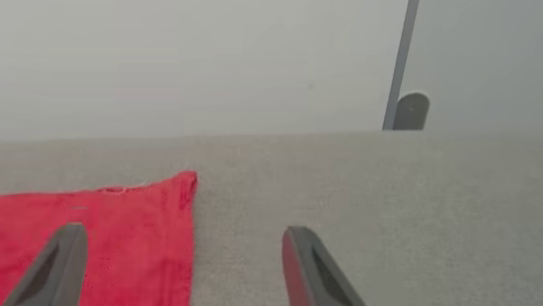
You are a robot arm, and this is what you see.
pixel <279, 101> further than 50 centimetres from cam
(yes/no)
Yes.
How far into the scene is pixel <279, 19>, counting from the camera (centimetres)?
I'd estimate 60.8 centimetres.
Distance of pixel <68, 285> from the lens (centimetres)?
8.5 centimetres or so.
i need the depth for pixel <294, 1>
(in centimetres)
Estimated at 59.7 centimetres.
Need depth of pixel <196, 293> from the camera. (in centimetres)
Looks like 30.4 centimetres.
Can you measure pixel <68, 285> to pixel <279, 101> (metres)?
Around 0.596 metres.
